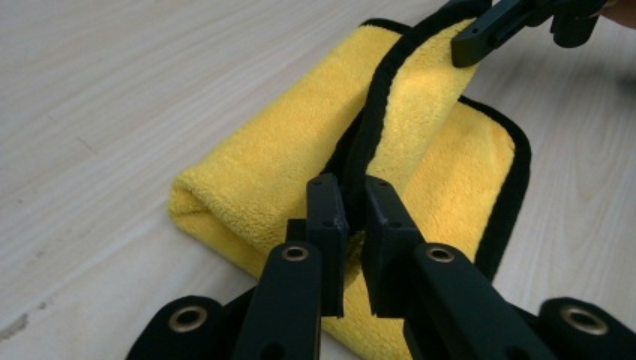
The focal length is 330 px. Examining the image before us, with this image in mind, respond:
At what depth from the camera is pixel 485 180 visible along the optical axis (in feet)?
0.657

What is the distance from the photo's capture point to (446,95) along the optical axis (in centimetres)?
17.1

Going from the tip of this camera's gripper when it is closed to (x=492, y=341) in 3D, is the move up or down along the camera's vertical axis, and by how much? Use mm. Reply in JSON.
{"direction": "down", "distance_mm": 18}

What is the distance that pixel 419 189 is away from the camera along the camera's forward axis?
0.189 metres

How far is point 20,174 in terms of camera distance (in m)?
0.172

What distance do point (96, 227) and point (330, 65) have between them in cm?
16.3

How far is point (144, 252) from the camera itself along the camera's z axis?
0.519 ft

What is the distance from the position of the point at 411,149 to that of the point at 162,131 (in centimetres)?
14.8

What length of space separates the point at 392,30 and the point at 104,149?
20.1cm

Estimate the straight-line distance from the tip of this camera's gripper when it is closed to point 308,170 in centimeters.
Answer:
5.5

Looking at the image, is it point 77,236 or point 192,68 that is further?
point 192,68

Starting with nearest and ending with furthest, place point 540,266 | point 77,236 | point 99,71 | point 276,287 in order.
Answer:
point 276,287, point 77,236, point 540,266, point 99,71

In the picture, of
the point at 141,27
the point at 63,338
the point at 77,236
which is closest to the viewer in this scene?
the point at 63,338

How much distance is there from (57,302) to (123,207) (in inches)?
1.96

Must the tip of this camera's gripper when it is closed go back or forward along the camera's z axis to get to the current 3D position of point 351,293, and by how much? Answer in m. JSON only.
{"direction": "forward", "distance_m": 0.029}

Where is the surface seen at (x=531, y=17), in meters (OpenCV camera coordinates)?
(0.113, -0.085, 0.169)

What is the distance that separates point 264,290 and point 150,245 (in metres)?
0.125

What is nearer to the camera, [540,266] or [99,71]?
[540,266]

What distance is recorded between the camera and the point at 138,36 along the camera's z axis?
244mm

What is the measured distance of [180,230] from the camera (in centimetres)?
16.7

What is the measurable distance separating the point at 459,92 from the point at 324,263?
144mm

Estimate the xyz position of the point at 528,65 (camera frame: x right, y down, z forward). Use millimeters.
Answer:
(190, -102, 288)

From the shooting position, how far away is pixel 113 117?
0.200 meters

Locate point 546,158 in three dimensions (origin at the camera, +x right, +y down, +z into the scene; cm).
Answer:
(16.2, -1.5, 22.7)

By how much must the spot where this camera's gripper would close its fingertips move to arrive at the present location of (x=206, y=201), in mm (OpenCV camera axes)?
(-63, 4, 41)

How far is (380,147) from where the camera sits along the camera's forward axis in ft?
0.445
